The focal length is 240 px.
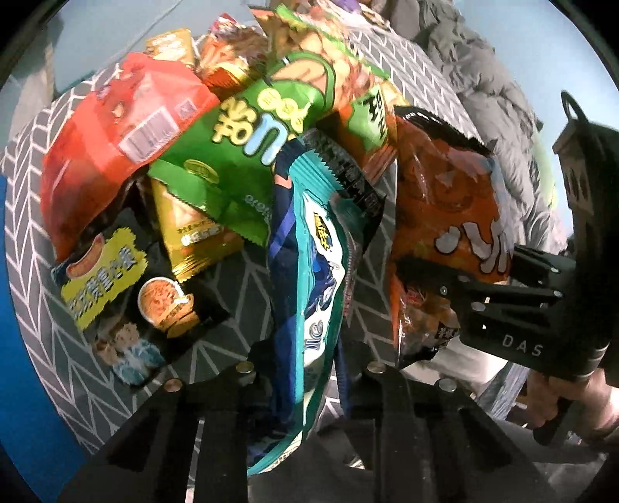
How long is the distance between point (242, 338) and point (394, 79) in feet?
1.156

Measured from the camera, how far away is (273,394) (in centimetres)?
7.6

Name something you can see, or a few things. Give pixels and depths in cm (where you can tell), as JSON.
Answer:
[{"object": "teal snack packet", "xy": [310, 248]}, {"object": "herringbone-patterned cloth", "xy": [31, 302]}, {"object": "black packet", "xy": [147, 286], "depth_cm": 10.8}]

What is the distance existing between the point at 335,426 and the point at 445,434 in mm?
152

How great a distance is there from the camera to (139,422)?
0.151 ft

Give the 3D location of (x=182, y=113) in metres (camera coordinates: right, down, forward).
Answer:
(-0.072, -0.084, 0.103)

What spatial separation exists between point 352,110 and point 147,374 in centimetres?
22.4

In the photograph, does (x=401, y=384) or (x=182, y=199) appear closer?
(x=401, y=384)

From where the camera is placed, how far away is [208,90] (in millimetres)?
103

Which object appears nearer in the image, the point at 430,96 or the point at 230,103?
the point at 230,103

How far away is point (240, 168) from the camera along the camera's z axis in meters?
0.108

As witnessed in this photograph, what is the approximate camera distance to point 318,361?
3.49 inches

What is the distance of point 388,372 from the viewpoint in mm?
76

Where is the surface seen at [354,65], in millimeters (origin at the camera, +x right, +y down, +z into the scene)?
(29, -118, 105)

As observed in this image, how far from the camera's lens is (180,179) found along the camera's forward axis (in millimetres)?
111

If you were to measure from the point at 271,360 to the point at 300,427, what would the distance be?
0.030 metres

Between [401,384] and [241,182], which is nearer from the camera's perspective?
[401,384]

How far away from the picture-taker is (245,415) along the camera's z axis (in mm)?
60
